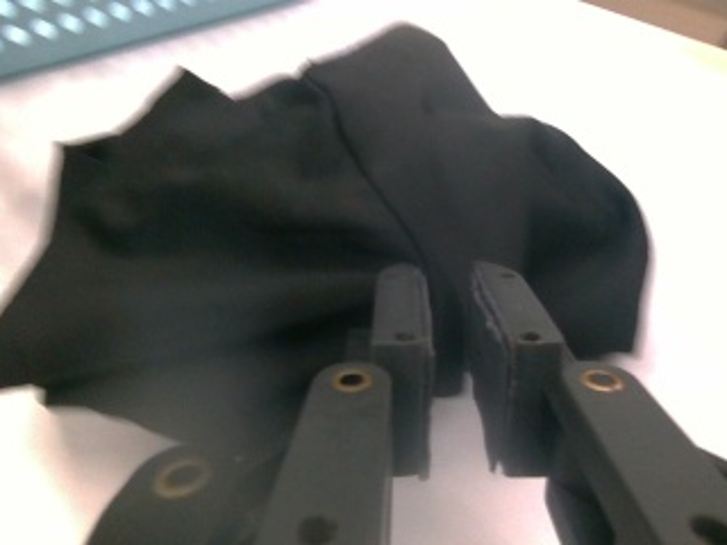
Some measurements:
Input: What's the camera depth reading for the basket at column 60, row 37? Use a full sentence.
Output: The estimated depth of the basket at column 60, row 37 from the camera is 315 mm.
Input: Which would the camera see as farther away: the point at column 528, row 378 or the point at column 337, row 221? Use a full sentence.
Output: Between the point at column 337, row 221 and the point at column 528, row 378, the one that lies farther from the camera is the point at column 337, row 221.
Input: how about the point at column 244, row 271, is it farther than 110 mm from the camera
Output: yes
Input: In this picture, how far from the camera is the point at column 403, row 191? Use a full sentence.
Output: The range from the camera to the point at column 403, row 191 is 163 mm.
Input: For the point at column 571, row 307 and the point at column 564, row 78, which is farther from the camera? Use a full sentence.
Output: Between the point at column 571, row 307 and the point at column 564, row 78, the more distant from the lens is the point at column 564, row 78.
